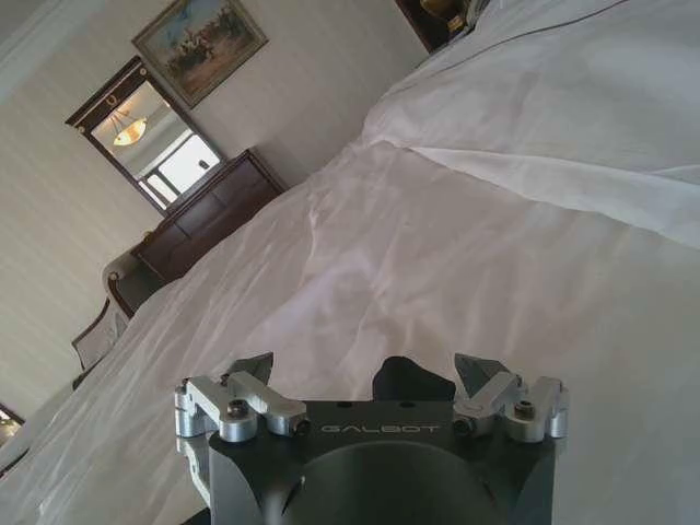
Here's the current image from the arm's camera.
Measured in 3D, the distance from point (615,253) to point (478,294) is 9.1 centimeters.
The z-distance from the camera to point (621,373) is 18.9 centimeters.
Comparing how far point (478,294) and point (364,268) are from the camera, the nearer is point (478,294).
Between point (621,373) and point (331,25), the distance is 362.5 centimeters.
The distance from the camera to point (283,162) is 354.0 centimeters.
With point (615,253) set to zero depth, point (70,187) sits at 315.1 centimeters.
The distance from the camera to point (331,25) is 327.3 centimeters.
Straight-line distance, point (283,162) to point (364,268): 323.2 centimeters.
